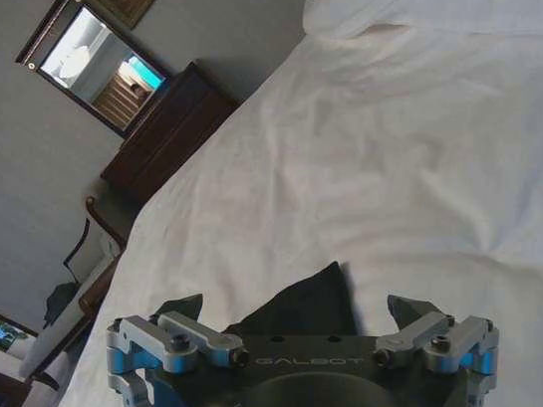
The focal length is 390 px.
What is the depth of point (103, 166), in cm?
342.8
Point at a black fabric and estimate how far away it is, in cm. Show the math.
Position in the image: (64, 294)
Opposite edges: (44, 318), (72, 282)
Span in the image = √((72 - 44)² + (318 - 282)²) = 46 px
Physical span ≈ 43.6 cm
Distance from the camera = focal length · physical span / span in the image = 390 · 43.6 / 46 = 369.7 cm
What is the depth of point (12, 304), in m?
3.816
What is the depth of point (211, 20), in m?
3.089
